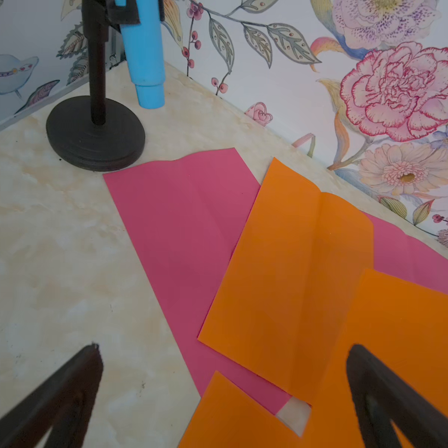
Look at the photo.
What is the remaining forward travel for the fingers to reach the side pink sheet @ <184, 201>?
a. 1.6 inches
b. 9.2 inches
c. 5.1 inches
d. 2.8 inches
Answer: b
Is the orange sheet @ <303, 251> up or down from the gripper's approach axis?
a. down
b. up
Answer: a
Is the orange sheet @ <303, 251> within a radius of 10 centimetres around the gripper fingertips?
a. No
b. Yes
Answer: a
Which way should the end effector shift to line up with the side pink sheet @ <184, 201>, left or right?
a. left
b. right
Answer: a
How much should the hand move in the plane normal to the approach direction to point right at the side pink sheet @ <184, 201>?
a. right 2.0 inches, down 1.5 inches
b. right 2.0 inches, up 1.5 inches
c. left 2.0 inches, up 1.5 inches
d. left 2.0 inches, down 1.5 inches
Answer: d
